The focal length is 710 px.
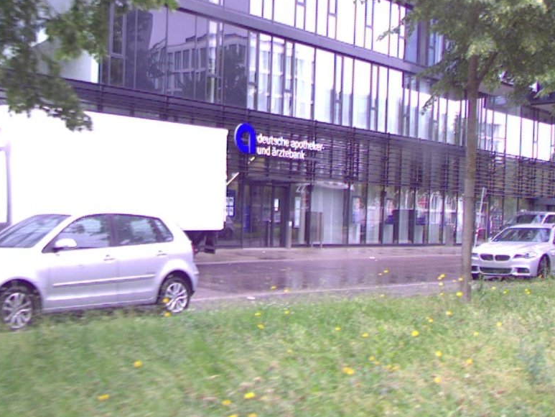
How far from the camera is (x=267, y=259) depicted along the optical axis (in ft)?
71.1

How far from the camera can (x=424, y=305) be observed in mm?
10748

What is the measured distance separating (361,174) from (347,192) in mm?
1380

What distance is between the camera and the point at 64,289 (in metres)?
8.30

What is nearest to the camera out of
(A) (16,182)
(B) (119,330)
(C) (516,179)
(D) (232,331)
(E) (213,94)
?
(B) (119,330)

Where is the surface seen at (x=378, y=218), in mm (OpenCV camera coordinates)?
(4530, 438, 33570)

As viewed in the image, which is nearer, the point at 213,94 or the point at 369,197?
the point at 213,94

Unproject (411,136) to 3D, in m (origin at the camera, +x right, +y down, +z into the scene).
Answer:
(6.20, -3.21, 34.89)

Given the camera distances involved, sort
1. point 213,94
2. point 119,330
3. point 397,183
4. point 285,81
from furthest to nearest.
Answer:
point 397,183 → point 285,81 → point 213,94 → point 119,330

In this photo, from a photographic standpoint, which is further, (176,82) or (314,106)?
(314,106)

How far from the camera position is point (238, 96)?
2634cm

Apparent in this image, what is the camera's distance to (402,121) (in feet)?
113

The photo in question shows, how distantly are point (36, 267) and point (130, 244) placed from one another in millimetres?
1906

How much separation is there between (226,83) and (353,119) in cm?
764

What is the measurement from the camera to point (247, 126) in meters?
25.8

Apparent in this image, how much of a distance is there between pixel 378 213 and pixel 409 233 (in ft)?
9.87

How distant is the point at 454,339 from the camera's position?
741cm

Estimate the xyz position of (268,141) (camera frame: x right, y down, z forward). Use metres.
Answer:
(-0.39, -2.37, 26.54)

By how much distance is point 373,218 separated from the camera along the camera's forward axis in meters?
33.5

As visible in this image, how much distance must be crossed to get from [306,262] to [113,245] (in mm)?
11594

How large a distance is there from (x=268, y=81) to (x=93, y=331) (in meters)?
21.9

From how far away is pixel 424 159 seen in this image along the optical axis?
34956mm

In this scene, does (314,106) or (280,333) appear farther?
(314,106)
